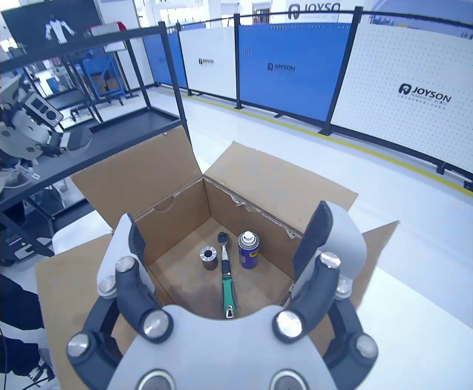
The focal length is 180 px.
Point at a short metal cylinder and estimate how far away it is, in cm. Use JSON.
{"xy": [209, 258], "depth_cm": 39.1}
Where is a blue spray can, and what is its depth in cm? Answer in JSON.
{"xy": [247, 250], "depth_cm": 35.2}
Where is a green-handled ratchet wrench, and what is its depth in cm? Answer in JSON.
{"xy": [225, 273], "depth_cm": 39.4}
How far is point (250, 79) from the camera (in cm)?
256.2
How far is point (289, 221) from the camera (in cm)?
32.2
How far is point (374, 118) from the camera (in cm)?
173.5
